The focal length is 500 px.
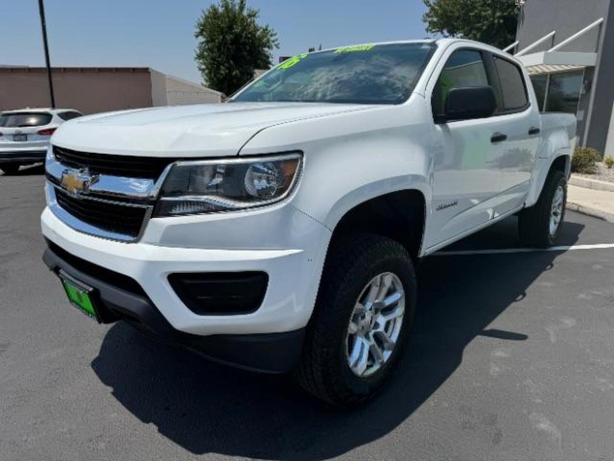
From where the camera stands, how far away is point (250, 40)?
32812 millimetres

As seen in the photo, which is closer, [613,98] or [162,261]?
[162,261]

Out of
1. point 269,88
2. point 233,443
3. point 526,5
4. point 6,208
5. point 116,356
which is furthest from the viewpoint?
point 526,5

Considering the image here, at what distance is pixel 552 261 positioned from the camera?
4.87 m

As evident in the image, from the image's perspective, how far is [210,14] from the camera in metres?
32.5

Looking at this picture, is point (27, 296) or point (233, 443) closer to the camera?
point (233, 443)

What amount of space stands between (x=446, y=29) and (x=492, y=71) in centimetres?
3265

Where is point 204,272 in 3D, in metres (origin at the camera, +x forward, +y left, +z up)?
(1.89, 0.39, -0.16)

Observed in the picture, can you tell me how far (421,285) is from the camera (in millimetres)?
4238

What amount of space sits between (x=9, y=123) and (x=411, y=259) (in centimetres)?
1131

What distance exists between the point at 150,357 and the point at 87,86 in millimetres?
26431

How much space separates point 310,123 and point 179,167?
567mm

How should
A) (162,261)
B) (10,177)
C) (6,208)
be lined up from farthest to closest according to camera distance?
(10,177) > (6,208) > (162,261)

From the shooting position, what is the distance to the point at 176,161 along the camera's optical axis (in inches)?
74.9

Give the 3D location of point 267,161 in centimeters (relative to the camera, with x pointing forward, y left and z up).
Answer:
(190, 15, 26)

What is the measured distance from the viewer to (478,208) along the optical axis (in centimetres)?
349

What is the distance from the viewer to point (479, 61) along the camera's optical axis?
366 cm

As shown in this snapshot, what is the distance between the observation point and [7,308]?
3752mm

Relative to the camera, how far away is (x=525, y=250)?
5.21 meters

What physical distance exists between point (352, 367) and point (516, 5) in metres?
32.6

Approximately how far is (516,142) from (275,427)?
284cm

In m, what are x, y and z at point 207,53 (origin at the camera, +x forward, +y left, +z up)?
(32.84, 6.57, 11.68)

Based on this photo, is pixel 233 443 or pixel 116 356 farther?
pixel 116 356
